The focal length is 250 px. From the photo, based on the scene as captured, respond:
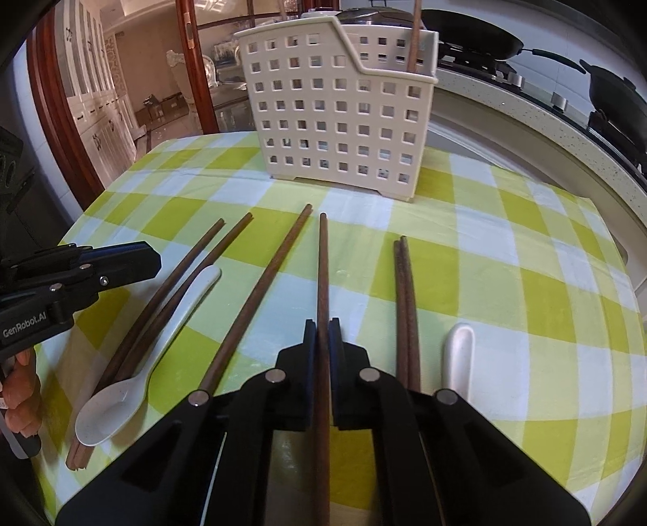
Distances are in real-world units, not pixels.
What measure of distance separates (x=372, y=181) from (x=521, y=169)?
351 mm

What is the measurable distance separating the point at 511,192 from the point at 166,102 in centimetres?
595.8

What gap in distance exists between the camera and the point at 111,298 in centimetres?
15.2

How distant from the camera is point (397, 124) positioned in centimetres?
14.7

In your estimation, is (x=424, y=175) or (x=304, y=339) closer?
(x=304, y=339)

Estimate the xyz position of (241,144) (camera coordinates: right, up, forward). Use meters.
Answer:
(-0.111, 0.167, 0.300)

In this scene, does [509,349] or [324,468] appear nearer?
[324,468]

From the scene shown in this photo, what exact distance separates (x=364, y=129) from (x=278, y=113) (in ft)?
0.229

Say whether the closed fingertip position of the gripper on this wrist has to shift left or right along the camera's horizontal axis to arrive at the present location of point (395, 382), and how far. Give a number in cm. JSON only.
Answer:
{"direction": "right", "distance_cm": 2.4}

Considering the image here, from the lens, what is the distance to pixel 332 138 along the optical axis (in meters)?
0.176

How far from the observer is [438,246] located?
0.165 m

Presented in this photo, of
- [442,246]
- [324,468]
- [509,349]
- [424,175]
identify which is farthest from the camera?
[424,175]

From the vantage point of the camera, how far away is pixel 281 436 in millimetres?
97

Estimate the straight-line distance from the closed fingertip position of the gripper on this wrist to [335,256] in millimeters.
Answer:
56

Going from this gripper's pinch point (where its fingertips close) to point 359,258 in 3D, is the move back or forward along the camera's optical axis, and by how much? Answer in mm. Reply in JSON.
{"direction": "forward", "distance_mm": 33}

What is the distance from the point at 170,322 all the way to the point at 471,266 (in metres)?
0.207

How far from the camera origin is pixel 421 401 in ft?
0.229

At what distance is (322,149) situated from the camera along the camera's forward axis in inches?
7.39

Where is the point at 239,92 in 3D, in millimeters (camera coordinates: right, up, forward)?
(-451, 947, 1067)

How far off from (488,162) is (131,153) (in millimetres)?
3423

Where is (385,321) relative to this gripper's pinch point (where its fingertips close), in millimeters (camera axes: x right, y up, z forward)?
(34, 6, 4)

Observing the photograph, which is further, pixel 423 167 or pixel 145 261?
pixel 423 167

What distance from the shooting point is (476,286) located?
0.142 meters

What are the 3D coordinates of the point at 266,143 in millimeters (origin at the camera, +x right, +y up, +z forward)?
(-50, 110, 200)

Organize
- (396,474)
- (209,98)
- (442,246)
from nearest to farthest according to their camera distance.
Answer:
(396,474) < (442,246) < (209,98)

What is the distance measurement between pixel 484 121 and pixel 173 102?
19.190ft

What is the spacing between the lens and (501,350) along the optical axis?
0.370 ft
